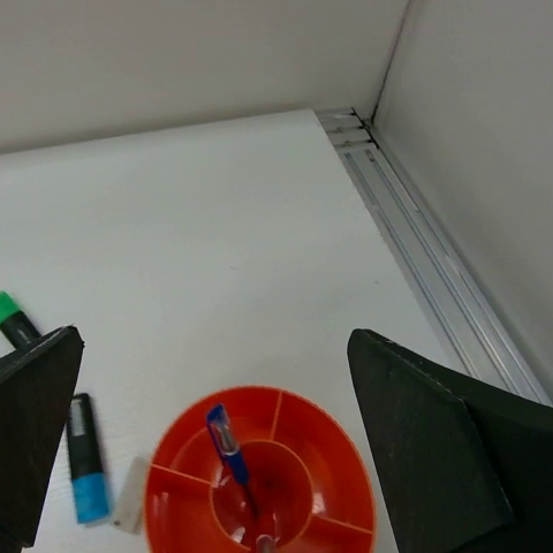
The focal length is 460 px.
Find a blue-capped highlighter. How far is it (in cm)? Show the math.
Location: (85, 461)
Endpoints: (70, 460), (100, 455)
Span in the image = √((100 - 70)² + (460 - 455)²) = 30 px
Actual span ≈ 2.5 cm
Distance = focal length · actual span / span in the image = 460 · 2.5 / 30 = 38.3 cm
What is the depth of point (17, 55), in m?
0.500
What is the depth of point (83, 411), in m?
0.397
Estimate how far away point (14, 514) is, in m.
0.103
